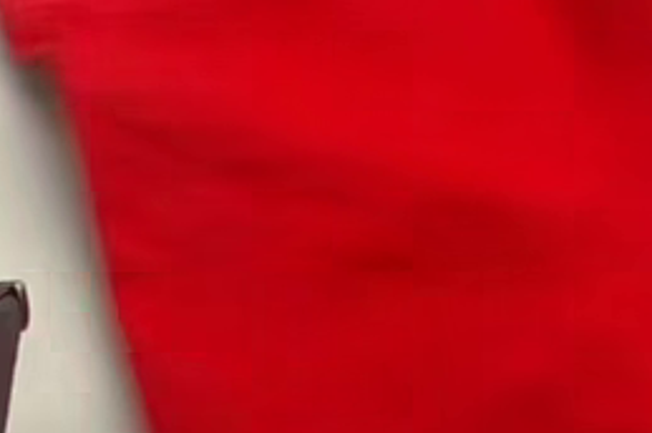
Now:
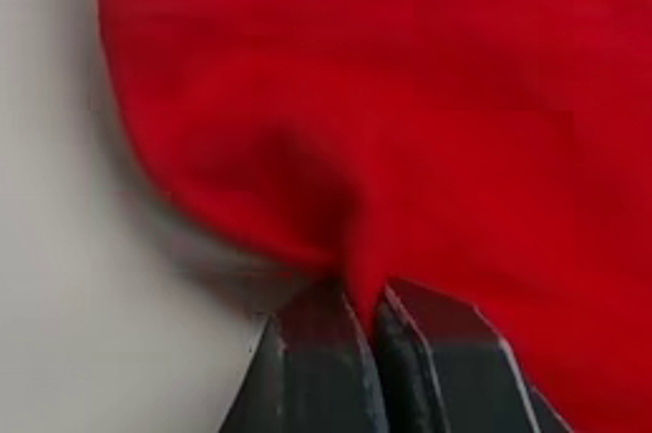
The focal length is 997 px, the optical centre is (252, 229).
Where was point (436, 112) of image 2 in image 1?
[249, 23]
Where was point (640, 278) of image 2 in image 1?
[403, 97]
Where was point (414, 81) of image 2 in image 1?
[229, 6]
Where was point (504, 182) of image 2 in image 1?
[303, 57]
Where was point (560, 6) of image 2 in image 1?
out of view
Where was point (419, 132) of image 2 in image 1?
[239, 38]
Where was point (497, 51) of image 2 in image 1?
out of view
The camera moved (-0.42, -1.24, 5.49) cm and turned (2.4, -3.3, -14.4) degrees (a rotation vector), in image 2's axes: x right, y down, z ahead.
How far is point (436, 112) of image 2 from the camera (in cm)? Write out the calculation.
Match in image 1: (249, 23)
Lens distortion: small
With the camera's turn undone = (249, 23) rotated by (-2.4, 3.3, 14.4) degrees = (352, 78)
Parallax in x = 352 - 436 = -84 px
Pixels from centre = 352 - 252 = 100 px
Depth = (focal length * move right - pixels from centre * move ahead) / parallax = (997 * (-0.42) - 100 * 5.49) / (-84) = (-418.74 - 549) / (-84) = -967.74 / (-84) = 11.5 cm
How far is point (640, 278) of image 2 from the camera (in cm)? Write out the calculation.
Match in image 1: (403, 97)
Lens distortion: small
With the camera's turn undone = (403, 97) rotated by (-2.4, 3.3, 14.4) degrees = (484, 187)
Parallax in x = 484 - 640 = -156 px
Pixels from centre = 484 - 252 = 232 px
Depth = (focal length * move right - pixels from centre * move ahead) / parallax = (997 * (-0.42) - 232 * 5.49) / (-156) = (-418.74 - 1273.68) / (-156) = -1692.42 / (-156) = 10.8 cm
